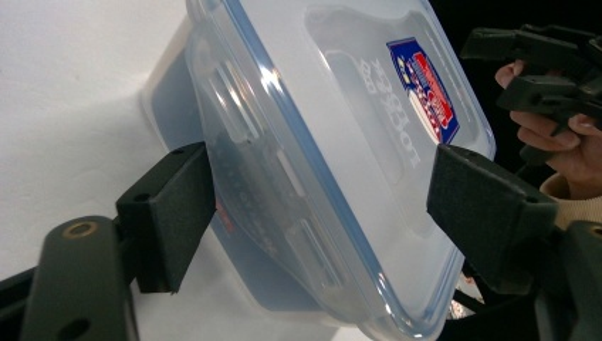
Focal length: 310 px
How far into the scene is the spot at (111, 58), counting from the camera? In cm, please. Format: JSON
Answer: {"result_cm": 12.0}
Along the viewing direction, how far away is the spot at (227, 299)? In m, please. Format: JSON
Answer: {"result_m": 0.121}
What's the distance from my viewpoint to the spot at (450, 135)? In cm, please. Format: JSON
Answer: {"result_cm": 14.2}
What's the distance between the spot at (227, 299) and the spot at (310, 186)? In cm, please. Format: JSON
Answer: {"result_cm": 7.2}
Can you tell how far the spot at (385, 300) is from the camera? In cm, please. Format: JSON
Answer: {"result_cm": 7.7}
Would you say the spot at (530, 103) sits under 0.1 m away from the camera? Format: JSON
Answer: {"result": false}
